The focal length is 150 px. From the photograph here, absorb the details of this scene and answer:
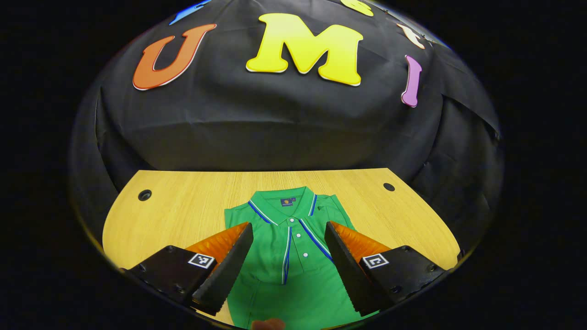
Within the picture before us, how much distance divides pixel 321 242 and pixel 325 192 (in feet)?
0.600

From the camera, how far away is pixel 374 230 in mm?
282

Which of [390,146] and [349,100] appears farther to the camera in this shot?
[390,146]

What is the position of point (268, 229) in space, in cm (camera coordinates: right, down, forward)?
(-4.7, 14.4, 27.5)

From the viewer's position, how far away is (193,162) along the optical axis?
1.298ft

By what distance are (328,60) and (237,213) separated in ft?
1.726

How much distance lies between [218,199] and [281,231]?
7.26 inches

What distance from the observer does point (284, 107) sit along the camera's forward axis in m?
0.372

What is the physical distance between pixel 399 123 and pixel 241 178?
2.165 feet

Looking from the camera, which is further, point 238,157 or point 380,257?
point 238,157

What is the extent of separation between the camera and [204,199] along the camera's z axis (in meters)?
0.321

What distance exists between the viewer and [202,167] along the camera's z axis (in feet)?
1.364

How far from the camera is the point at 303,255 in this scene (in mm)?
224

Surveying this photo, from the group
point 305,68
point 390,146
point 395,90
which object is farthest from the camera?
point 390,146

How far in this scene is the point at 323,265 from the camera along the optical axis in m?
0.205

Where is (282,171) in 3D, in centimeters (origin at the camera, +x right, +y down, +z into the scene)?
(-3.2, 1.5, 48.3)

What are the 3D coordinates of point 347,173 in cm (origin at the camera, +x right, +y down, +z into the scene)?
(20.8, 2.3, 51.9)

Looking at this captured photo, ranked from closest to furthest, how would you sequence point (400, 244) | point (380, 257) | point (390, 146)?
point (380, 257)
point (400, 244)
point (390, 146)

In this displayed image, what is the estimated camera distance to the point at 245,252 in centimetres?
10.9

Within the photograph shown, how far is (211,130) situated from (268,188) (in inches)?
9.75

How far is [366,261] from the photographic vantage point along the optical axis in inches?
2.48

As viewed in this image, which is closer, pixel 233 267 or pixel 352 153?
pixel 233 267

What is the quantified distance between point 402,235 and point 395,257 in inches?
12.90
